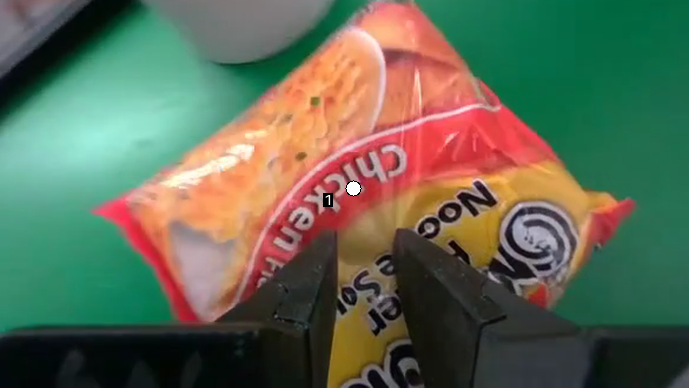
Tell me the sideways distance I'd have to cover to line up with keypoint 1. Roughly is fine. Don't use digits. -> Four millimetres to the left
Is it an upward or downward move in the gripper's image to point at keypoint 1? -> Up
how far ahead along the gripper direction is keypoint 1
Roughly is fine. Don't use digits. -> Six millimetres
